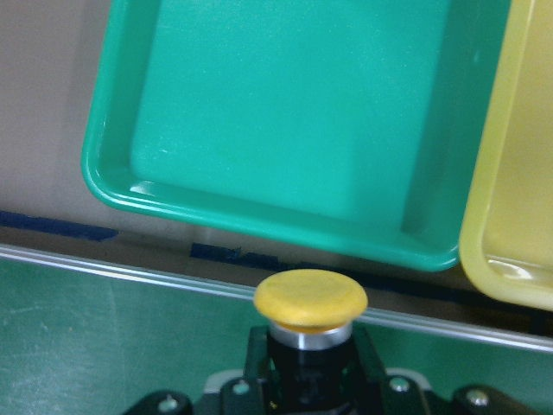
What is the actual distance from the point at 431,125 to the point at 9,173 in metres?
0.29

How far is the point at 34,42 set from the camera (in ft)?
0.89

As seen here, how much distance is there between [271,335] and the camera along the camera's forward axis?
14.2 centimetres

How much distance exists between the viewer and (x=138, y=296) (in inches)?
8.47

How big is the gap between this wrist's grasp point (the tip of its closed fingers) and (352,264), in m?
0.13

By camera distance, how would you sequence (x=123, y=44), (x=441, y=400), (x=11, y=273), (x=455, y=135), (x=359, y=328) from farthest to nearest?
(x=455, y=135), (x=123, y=44), (x=11, y=273), (x=359, y=328), (x=441, y=400)

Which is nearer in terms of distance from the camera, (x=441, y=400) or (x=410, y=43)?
(x=441, y=400)

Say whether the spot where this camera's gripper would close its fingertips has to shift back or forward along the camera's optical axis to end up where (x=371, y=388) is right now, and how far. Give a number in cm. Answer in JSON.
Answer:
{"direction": "back", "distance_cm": 4.3}

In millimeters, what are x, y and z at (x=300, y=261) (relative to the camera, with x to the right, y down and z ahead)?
(16, 38, 285)

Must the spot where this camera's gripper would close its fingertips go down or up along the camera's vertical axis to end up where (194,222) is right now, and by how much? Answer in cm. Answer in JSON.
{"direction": "up", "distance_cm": 4.8}

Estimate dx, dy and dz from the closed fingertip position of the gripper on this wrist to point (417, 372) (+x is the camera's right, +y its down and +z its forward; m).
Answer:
(0.066, 0.034, 0.063)

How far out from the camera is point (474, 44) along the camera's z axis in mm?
269

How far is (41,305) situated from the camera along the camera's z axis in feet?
0.70

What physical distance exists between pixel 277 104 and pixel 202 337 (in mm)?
158

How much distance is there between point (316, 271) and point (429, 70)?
189 millimetres

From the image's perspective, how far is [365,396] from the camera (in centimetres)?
12.4

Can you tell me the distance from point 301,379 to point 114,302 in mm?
126

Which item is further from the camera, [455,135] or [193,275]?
[455,135]

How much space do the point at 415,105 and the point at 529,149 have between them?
0.288ft

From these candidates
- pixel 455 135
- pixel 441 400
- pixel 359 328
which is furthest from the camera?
pixel 455 135

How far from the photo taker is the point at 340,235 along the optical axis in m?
0.27

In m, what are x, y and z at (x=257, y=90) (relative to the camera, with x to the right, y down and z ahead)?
(-0.015, -0.080, 0.275)

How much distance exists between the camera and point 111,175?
260 mm

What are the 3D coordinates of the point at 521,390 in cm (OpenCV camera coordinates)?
(13.7, 10.3, 22.5)

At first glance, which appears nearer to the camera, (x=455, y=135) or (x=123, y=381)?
(x=123, y=381)

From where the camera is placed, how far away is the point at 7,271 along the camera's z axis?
21.0cm

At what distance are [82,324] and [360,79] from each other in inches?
9.07
